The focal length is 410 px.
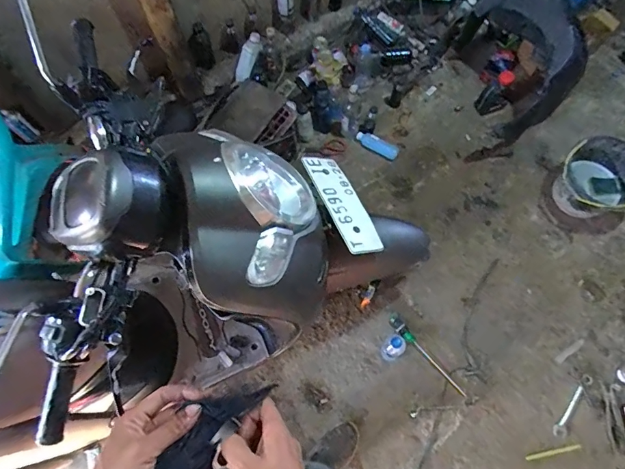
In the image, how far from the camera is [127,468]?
38.3cm

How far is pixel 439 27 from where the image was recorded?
6.093 ft

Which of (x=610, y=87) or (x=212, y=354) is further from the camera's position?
(x=610, y=87)

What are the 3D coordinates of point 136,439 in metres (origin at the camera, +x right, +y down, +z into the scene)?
(-0.173, 0.202, 0.402)

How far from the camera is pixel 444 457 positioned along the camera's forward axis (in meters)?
1.314

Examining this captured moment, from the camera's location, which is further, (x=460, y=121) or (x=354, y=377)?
(x=460, y=121)

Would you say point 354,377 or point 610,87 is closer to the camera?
point 354,377

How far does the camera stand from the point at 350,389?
142.2cm

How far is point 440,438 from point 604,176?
1.118 metres

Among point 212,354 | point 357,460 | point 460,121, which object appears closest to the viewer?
point 212,354

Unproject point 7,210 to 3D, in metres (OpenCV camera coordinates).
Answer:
(-0.920, -0.073, 1.236)

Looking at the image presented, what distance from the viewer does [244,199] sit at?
0.727 m

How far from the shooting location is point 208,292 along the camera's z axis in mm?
727

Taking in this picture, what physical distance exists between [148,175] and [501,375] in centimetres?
131.8

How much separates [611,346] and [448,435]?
67.8 centimetres

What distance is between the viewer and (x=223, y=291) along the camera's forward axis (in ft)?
2.436

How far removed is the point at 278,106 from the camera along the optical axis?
4.663 feet

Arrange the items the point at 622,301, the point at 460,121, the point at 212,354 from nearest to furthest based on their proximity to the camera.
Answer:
the point at 212,354 < the point at 622,301 < the point at 460,121

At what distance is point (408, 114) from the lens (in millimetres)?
1764

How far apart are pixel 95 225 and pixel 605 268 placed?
5.544ft

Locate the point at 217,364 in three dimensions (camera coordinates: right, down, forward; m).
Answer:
(-0.282, 0.382, 1.210)

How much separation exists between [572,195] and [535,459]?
2.890 feet

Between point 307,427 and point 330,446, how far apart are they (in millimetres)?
96
